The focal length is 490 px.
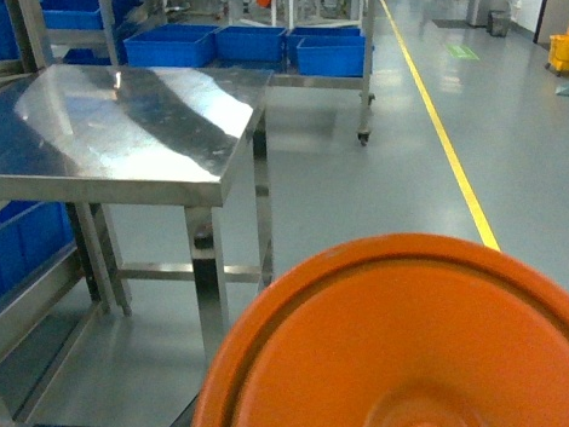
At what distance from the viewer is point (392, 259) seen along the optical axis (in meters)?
0.080

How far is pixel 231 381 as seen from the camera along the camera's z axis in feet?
0.254

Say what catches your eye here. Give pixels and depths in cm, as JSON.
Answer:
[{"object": "round orange cap", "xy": [419, 387], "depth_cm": 7.9}]

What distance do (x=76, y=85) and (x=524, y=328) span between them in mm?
1170

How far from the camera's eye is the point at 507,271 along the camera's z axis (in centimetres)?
7.4

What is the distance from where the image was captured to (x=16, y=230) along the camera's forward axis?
50.89 inches

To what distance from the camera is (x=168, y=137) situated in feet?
2.651

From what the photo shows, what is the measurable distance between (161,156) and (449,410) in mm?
705

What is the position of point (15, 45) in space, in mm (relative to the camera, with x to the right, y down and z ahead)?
(-647, -406, 1225)

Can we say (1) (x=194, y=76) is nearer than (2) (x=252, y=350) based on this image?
No

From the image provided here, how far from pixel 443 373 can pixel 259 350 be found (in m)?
0.031

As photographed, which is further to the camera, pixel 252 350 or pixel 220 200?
pixel 220 200

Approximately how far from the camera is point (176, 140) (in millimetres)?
797

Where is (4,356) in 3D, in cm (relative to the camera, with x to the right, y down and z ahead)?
(-65.9, 33.9, 118.5)

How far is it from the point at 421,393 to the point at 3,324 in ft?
4.305

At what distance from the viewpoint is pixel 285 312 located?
80 mm

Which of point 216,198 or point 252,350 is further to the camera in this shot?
point 216,198

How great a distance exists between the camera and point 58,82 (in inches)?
43.48
